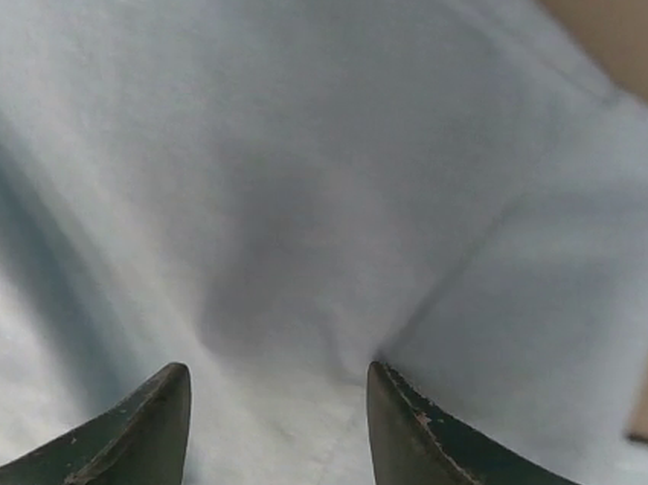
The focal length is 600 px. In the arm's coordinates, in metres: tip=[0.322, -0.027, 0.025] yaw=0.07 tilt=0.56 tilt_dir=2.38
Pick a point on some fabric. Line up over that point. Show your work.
Fabric: at (267, 154)
Spot straight below the gripper: (294, 352)
Error right in the image ≈ -0.007 m
Error up in the image ≈ 0.052 m
Image right, in the arm's axes = (cos(yaw), sin(yaw)) = (cos(0.07), sin(0.07)) = (0.998, 0.070)
Image up, in the arm's axes = (-sin(yaw), cos(yaw)) = (-0.070, 0.998)
Move = error right × image right + error up × image up = -0.007 × (0.998, 0.070) + 0.052 × (-0.070, 0.998) = (-0.011, 0.051) m
New position = tip + move = (0.322, -0.027) + (-0.011, 0.051) = (0.311, 0.024) m
Length of the move = √((-0.011)² + 0.051²) = 0.052 m
Already lined up (within 0.02 m)? 0.052 ≥ 0.02, so no
